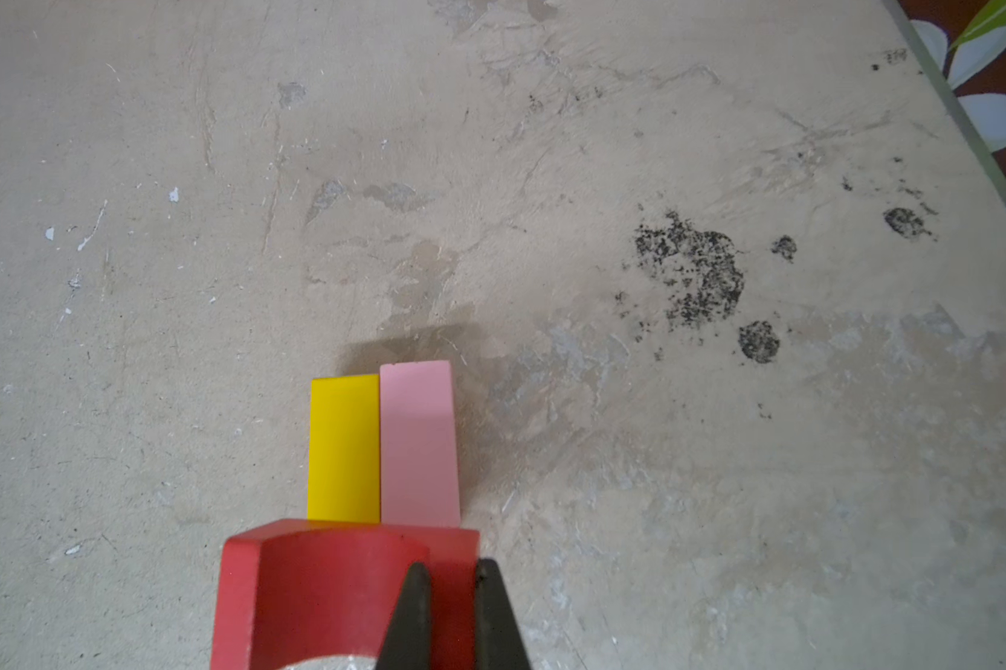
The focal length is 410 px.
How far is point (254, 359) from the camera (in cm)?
20.2
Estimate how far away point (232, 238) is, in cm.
21.8
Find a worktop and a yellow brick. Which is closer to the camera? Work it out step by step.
Worktop: at (117, 247), depth ≈ 22.1 cm
Yellow brick: at (344, 448), depth ≈ 16.0 cm
Depths: 16.0 < 22.1
Closer to the camera: yellow brick
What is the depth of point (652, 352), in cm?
19.1
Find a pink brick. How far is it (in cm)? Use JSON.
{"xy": [417, 445], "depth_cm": 15.9}
